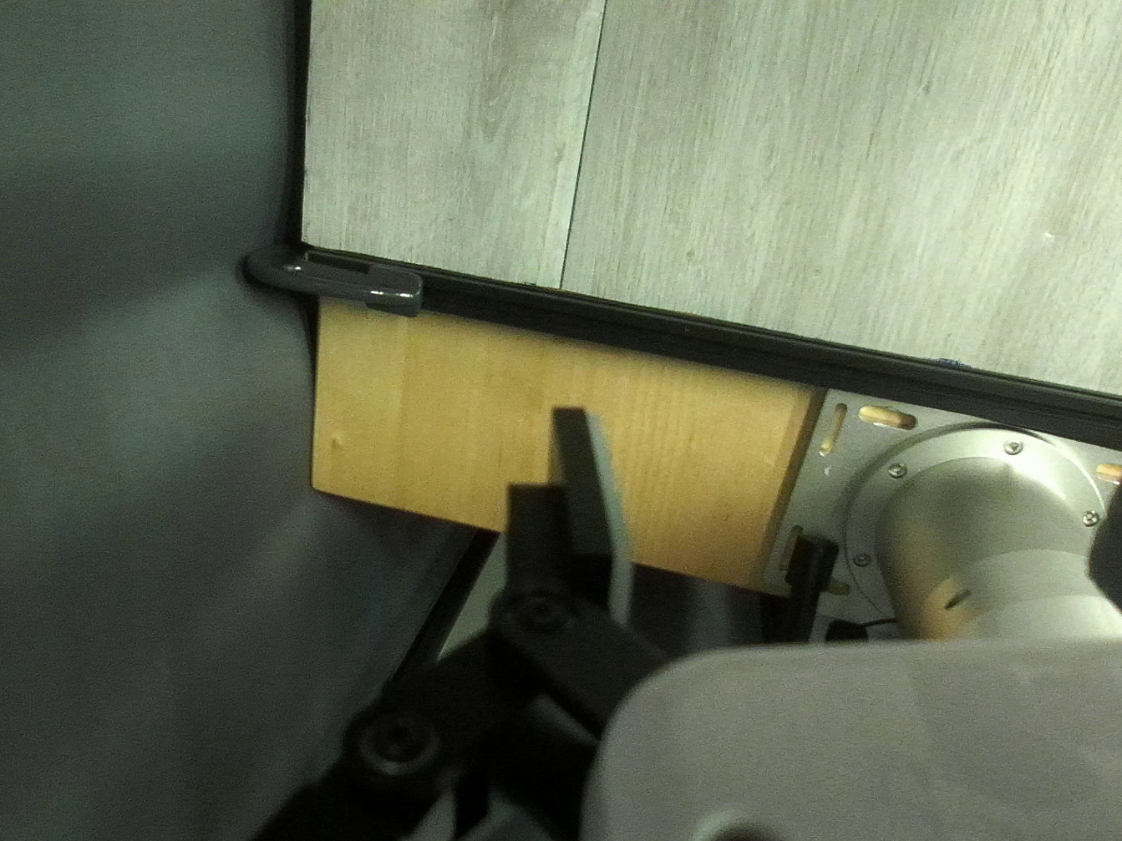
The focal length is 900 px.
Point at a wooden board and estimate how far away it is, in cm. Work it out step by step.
Position in the image: (441, 387)
Opposite edges: (317, 386), (787, 489)
Size in pixels = sqrt((787 - 317)^2 + (489 - 386)^2) = 481 px
Physical size ≈ 28.9 cm
Distance from the camera = focal length * physical size / size in pixels = 900 * 28.9 / 481 = 54.1 cm
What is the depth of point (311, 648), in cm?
62.4
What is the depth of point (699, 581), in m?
0.601
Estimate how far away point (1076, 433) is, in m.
0.461
